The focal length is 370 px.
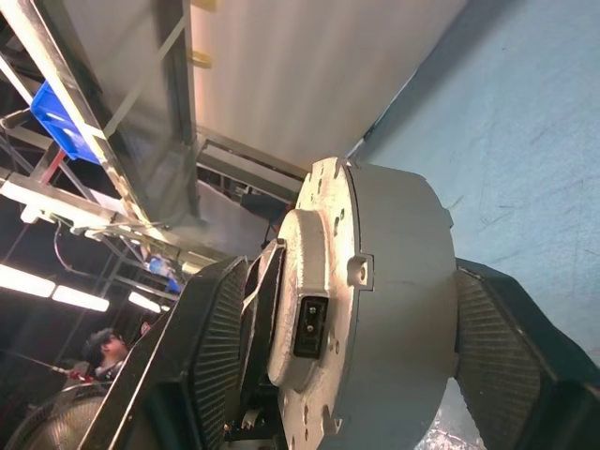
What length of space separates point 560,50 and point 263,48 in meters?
0.604

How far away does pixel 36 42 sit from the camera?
36.2 cm

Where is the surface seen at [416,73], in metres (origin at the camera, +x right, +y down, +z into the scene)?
(0.206, -0.263, 0.633)

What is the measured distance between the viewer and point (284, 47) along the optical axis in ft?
2.472

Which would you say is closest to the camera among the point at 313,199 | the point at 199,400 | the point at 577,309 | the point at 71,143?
the point at 199,400

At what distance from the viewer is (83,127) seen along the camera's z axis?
1.681 feet

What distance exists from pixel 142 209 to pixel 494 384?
88.6 cm

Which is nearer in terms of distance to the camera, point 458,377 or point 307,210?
point 458,377

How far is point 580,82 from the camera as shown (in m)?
0.247

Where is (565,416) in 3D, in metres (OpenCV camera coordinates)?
(0.045, 0.032, 0.061)

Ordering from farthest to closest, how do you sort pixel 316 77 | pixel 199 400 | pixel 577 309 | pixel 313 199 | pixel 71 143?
pixel 316 77, pixel 71 143, pixel 577 309, pixel 313 199, pixel 199 400

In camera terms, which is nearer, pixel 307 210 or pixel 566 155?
pixel 307 210

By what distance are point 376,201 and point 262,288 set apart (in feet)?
0.150

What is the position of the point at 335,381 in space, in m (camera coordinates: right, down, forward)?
(0.008, 0.034, 0.081)

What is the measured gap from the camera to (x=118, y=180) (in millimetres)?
713

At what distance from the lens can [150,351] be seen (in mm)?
66

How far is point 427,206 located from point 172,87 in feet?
2.598

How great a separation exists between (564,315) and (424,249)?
161mm

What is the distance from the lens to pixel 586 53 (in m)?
0.252

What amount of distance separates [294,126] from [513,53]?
0.643 metres

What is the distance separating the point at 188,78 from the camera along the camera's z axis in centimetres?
78.2

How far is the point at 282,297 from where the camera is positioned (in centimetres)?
11.2

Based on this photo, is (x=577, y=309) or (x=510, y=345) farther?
(x=577, y=309)
